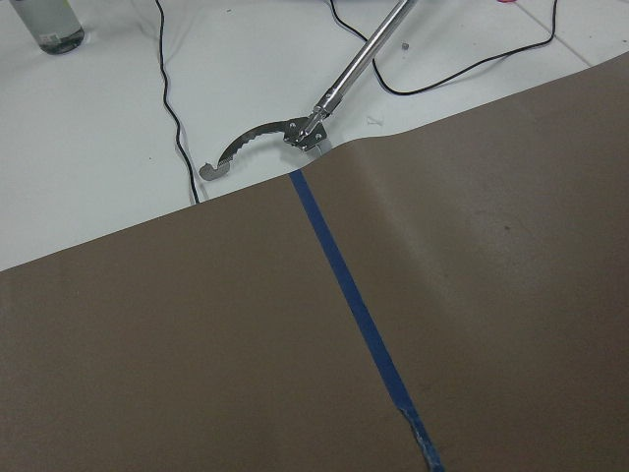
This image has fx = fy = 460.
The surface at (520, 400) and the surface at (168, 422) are 20.8 cm apart.
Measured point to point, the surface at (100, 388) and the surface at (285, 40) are 53.2 cm apart.
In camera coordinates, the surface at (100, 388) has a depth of 29.2 cm.
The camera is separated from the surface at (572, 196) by 33.3 cm.
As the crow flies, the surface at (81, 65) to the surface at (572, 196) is 66.8 cm.
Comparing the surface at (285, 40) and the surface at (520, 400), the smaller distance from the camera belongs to the surface at (520, 400).
